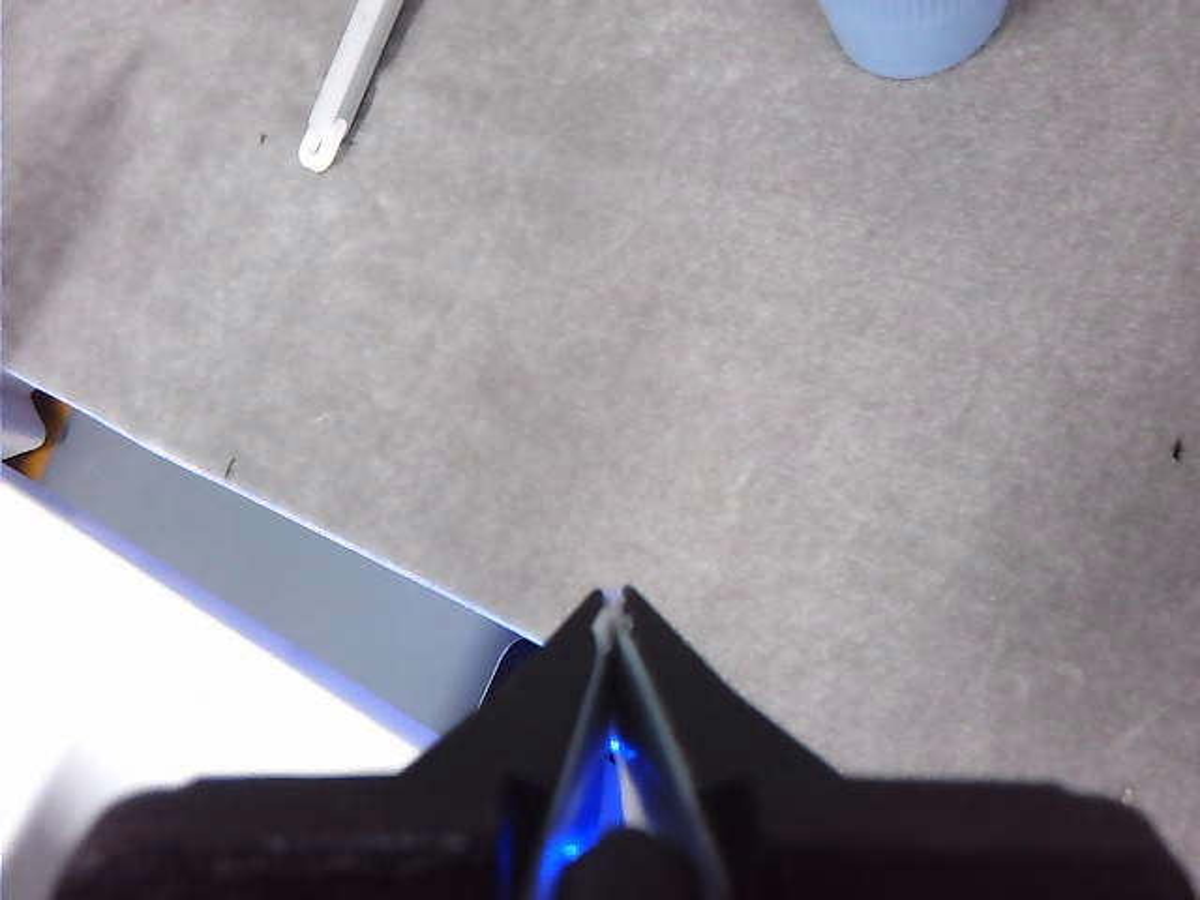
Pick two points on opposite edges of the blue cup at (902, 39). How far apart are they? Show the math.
Real size ≈ 4.7 cm
Endpoints: (837, 39), (987, 39)
Size in pixels = 987 - 837 = 150 px
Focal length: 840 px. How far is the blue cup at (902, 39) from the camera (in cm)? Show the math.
Distance from the camera = focal length × real size / size in pixels = 840 × 4.7 / 150 = 26.3 cm
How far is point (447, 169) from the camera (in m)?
0.356
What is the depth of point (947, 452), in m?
0.259
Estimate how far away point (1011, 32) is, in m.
0.277
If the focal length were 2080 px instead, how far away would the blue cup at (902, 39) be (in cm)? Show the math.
Distance from the camera = focal length × real size / size in pixels = 2080 × 4.7 / 150 = 65.2 cm
